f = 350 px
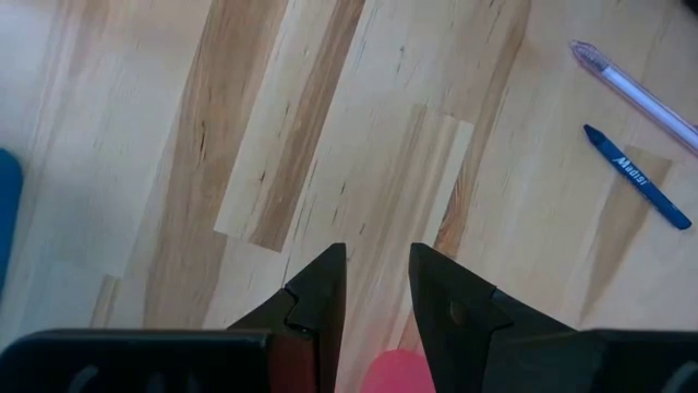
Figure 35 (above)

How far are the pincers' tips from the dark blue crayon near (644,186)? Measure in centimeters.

20.4 cm

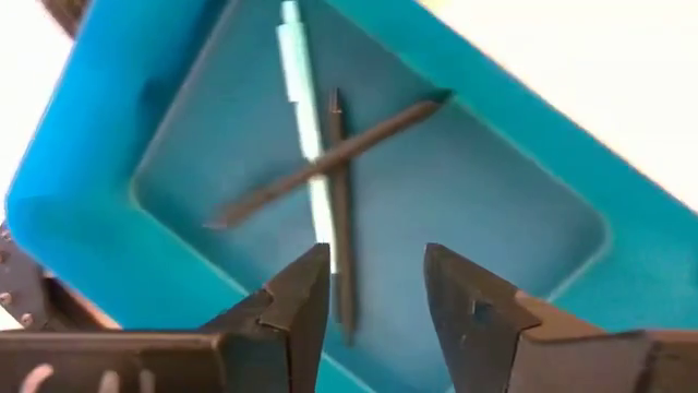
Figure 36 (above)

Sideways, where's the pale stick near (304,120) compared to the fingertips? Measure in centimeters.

3.7 cm left

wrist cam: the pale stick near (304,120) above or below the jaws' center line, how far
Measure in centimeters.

3.0 cm up

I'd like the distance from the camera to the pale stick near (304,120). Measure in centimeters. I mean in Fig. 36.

19.5 cm

